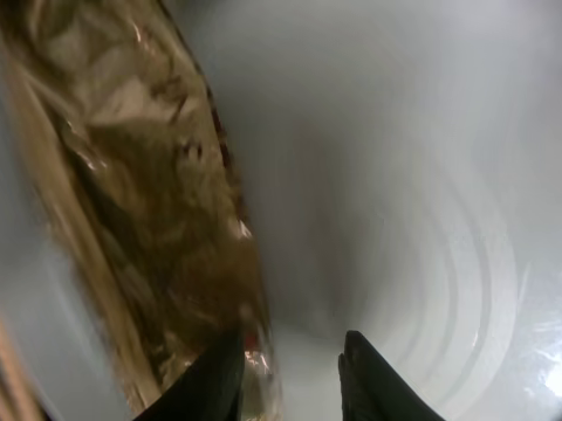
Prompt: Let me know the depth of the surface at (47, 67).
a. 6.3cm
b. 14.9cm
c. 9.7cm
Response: c.

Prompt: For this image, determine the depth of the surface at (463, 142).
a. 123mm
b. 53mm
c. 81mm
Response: c.

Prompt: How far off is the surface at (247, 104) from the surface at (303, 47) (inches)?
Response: 0.7in

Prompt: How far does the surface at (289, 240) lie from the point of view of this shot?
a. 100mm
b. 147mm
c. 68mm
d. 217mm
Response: a.

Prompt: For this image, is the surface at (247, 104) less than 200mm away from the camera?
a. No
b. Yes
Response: b.

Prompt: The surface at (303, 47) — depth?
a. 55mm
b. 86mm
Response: b.

